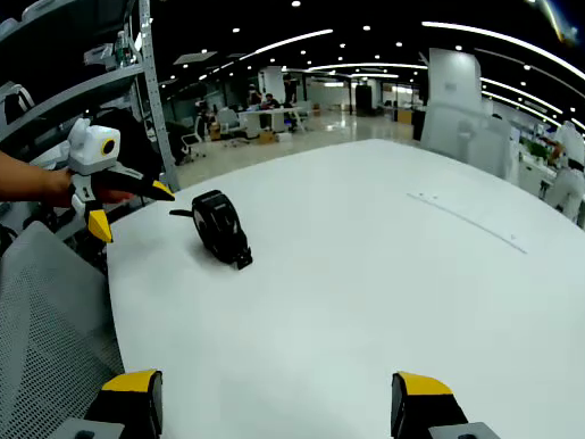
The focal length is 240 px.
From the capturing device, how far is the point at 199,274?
12.13 inches

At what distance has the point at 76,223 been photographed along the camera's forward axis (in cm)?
82.8

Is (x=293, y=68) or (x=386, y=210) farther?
(x=293, y=68)

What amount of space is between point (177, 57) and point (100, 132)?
18.923 feet

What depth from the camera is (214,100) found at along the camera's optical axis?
5176 millimetres

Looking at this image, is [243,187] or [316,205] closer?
[316,205]

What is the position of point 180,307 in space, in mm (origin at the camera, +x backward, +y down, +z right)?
(-254, 104, -136)

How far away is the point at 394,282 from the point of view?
26.4 cm

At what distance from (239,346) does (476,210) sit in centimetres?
52.1

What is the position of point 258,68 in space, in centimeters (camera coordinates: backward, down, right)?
(-519.8, -385.2, -77.9)

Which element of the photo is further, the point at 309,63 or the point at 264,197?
the point at 309,63

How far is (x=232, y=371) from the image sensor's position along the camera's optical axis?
0.179 m

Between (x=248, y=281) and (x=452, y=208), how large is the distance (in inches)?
16.69

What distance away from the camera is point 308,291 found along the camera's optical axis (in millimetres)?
267

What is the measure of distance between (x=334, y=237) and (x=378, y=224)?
8.5 cm

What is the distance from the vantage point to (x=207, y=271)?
0.314 metres

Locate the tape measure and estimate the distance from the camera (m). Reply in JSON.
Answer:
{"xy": [219, 223], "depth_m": 0.308}

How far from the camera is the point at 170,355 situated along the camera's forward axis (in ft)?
0.636
